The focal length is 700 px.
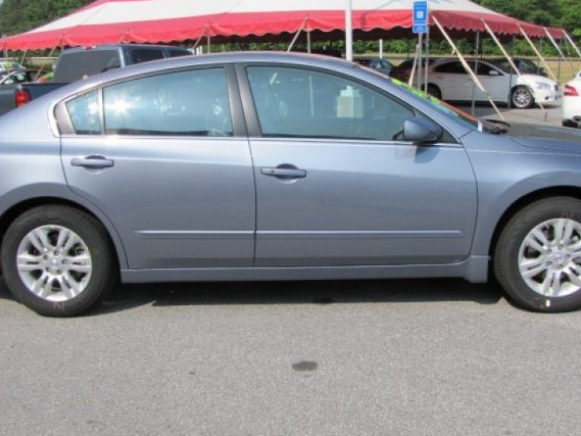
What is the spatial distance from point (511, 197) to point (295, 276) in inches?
57.0

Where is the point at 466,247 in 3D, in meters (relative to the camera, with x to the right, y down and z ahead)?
(1.12, 0.19, 4.51)

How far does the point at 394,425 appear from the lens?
10.6 ft

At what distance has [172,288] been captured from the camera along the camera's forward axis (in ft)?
17.2

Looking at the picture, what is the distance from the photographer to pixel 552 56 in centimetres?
5252

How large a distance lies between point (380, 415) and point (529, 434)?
66cm

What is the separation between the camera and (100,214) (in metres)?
4.46

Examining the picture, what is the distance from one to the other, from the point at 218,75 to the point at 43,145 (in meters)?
1.22

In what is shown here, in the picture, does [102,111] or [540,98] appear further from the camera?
[540,98]

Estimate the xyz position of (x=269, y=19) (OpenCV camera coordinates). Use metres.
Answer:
(-0.49, -4.50, 15.86)

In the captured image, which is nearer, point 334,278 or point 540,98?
point 334,278

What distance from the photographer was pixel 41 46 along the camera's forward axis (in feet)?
62.1

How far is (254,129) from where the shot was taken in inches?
176

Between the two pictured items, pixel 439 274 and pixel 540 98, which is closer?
pixel 439 274

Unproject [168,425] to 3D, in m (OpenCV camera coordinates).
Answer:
(-0.56, 0.95, 3.26)

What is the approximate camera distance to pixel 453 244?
4503mm

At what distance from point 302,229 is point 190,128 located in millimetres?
976

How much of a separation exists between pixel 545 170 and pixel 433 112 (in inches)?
30.9

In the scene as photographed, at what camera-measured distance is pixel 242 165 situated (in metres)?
4.38

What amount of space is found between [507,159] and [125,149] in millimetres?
2432

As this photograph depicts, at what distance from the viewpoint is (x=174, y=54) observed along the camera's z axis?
13.7 m

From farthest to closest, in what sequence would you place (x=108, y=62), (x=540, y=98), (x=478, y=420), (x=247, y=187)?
(x=540, y=98) > (x=108, y=62) > (x=247, y=187) > (x=478, y=420)

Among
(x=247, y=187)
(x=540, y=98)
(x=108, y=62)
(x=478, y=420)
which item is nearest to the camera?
(x=478, y=420)
